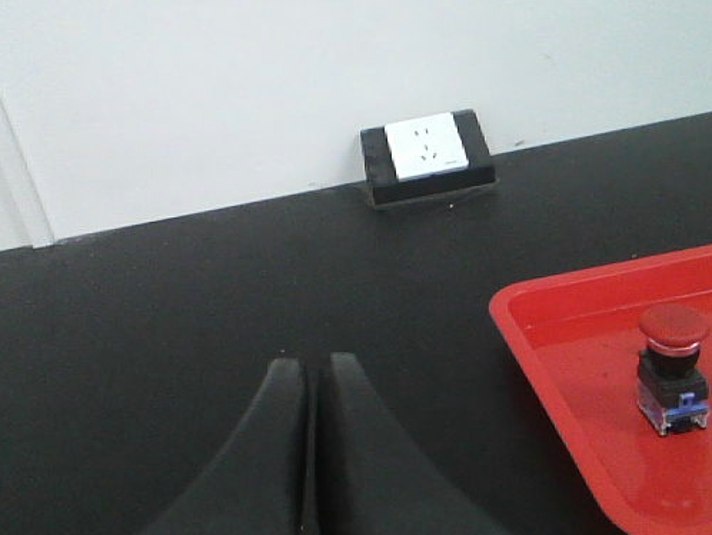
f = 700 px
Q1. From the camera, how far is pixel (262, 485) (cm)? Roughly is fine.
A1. 8cm

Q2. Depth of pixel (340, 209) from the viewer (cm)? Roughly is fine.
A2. 85cm

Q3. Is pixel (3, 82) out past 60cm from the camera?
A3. Yes

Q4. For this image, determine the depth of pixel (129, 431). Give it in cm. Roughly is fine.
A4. 55cm

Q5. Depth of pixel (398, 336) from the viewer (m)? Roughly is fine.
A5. 0.60m

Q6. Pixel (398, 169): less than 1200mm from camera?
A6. Yes

